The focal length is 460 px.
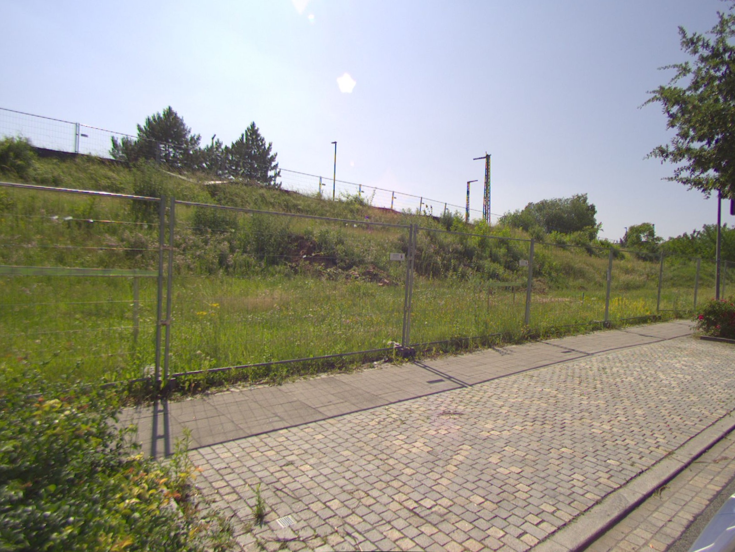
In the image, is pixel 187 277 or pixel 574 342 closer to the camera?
pixel 574 342

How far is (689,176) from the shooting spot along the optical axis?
39.9 feet

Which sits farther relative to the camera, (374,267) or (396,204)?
(396,204)

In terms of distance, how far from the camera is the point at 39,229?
1204 centimetres

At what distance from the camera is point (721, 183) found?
11.3 metres

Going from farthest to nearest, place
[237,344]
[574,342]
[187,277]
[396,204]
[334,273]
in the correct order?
[396,204], [334,273], [187,277], [574,342], [237,344]

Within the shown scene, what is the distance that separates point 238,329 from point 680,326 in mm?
11366

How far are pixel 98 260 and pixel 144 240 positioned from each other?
1.42 m

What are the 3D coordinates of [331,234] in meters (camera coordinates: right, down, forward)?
(-1.52, -1.72, 19.74)

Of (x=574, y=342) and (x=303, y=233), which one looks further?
(x=303, y=233)

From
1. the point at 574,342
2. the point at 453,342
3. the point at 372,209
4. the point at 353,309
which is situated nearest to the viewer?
the point at 453,342

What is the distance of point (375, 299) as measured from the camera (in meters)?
11.4

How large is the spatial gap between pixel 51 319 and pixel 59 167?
52.4 ft

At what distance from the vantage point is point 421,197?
38014 millimetres

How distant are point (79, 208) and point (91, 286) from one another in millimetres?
5630

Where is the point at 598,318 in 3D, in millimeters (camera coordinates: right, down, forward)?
(6165, 1082, 12028)

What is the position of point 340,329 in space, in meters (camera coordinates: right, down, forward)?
(-0.44, 0.83, 7.46)

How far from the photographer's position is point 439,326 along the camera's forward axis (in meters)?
7.94

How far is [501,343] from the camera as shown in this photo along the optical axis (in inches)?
327

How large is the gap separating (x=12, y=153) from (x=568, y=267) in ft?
104

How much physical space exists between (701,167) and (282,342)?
31.9 feet

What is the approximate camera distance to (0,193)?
12.5m

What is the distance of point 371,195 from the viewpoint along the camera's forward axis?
1341 inches
